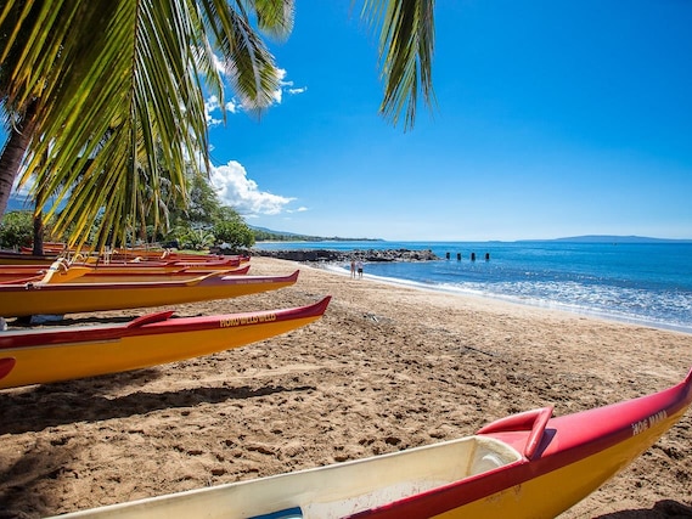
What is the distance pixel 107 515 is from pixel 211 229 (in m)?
34.6

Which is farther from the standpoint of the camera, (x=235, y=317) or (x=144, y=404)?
(x=235, y=317)

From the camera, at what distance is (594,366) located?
538 centimetres

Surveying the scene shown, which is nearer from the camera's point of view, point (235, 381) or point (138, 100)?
point (138, 100)

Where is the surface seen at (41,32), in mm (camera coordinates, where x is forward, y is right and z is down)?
(991, -833, -622)

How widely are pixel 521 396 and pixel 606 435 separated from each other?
211cm

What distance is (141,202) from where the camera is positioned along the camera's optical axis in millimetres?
1446

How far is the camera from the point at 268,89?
16.4 feet

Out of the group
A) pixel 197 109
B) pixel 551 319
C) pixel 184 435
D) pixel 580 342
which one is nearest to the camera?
pixel 197 109

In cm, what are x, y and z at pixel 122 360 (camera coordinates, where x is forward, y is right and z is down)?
(330, -205, 93)

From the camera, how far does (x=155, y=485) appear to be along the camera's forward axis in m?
2.15

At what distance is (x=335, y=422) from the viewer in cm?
305

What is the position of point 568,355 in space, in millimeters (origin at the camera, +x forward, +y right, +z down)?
(5897, 3660, 1585)

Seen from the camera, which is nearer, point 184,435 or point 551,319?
point 184,435

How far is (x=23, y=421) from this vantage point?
8.86 feet

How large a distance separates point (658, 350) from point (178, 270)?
1029 cm

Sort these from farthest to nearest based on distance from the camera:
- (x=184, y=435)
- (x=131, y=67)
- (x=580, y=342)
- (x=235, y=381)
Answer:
(x=580, y=342) → (x=235, y=381) → (x=184, y=435) → (x=131, y=67)

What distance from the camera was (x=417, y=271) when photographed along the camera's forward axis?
3143 cm

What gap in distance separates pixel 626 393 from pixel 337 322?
4369 mm

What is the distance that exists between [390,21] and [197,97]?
119 cm

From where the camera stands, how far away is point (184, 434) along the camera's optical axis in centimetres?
270

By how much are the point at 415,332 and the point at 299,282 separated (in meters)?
9.57

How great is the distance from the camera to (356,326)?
665 cm
